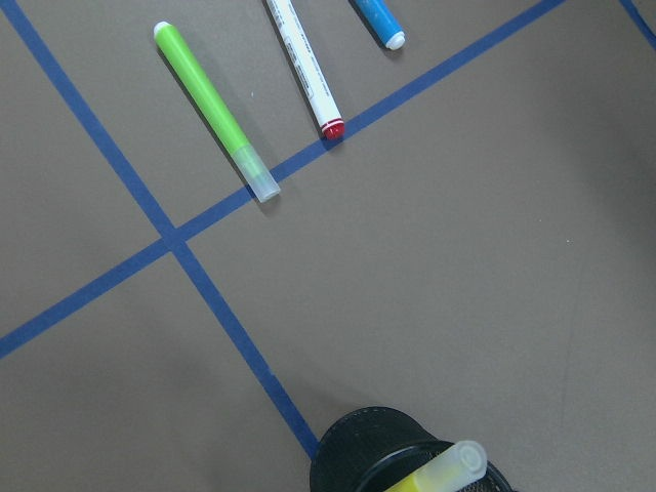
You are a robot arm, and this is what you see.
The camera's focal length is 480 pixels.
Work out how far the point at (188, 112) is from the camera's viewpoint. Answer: That's 12.2 inches.
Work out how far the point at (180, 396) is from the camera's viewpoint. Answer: That's 11.3 inches.
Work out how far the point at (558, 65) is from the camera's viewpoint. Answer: That's 14.1 inches.
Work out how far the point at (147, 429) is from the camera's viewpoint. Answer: That's 11.1 inches.
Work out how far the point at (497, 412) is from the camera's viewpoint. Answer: That's 12.5 inches.
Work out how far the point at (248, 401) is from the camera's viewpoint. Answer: That's 11.5 inches.
